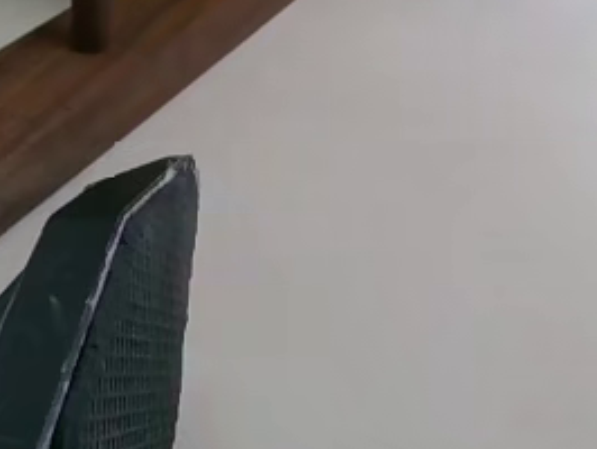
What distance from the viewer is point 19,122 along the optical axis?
0.563 ft

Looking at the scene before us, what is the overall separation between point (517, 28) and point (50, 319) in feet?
0.707

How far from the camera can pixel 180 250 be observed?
0.330ft

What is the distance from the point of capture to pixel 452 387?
17.0 centimetres

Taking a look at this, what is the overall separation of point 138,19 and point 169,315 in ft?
0.397

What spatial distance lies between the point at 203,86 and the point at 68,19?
3.8 centimetres

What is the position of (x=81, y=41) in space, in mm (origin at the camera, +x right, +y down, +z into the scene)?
(-46, -39, 187)

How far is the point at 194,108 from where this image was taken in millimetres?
214

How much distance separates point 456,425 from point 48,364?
11.2 cm

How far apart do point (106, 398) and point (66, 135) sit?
11.5 cm

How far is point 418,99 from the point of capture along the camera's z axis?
0.228 m

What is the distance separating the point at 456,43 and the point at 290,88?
0.055 meters

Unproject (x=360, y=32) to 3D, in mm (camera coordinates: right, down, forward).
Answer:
(17, -54, 244)

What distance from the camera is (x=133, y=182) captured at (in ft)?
0.300

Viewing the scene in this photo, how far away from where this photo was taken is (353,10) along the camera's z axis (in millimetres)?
250

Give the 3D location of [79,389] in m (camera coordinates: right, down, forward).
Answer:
(-0.016, 0.012, 0.067)

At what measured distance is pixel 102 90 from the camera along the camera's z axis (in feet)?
0.599

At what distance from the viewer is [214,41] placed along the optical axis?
0.711 ft
